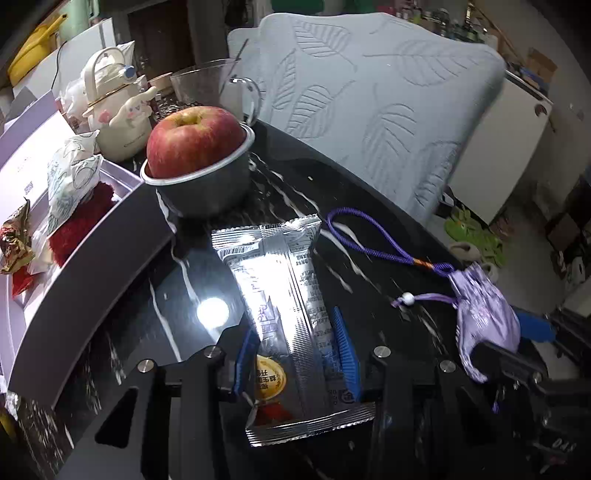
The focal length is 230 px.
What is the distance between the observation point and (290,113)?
1.198 feet

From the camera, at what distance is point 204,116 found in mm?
137

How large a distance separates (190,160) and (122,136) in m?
0.232

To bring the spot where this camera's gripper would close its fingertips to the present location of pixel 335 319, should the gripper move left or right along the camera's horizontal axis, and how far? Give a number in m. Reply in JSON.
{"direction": "right", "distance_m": 0.020}

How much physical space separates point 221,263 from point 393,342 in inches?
5.06

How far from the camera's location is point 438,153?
0.230 meters

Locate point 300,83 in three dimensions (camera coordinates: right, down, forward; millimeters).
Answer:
(11, -299, 328)

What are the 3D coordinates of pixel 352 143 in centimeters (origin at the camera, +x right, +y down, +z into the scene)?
(8.9, -16.2, 31.0)

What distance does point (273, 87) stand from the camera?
363mm

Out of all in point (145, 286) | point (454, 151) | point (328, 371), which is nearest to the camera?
point (328, 371)

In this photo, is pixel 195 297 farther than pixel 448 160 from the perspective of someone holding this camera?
No

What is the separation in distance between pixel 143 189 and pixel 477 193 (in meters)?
1.585

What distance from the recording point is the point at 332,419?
0.082 metres

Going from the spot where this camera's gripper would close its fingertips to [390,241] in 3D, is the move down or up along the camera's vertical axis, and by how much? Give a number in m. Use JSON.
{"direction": "up", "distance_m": 0.041}

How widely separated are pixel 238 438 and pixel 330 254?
13.6cm

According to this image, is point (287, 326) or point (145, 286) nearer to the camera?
point (287, 326)

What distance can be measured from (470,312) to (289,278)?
110 mm

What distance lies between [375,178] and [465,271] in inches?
8.77

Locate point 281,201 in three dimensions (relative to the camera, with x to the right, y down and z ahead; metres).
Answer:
(-0.011, -0.042, 0.195)

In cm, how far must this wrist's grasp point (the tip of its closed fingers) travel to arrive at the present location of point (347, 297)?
3.7

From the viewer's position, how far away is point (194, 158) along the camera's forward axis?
5.04 inches

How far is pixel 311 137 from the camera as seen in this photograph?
0.354 metres

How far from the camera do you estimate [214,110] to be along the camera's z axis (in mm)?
141

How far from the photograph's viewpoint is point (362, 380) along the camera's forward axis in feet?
0.223

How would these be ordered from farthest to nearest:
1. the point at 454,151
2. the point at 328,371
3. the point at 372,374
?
the point at 454,151
the point at 328,371
the point at 372,374

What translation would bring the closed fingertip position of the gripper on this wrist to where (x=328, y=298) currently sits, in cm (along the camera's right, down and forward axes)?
(2.2, -0.3, 1.1)

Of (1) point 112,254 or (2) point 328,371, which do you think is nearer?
(2) point 328,371
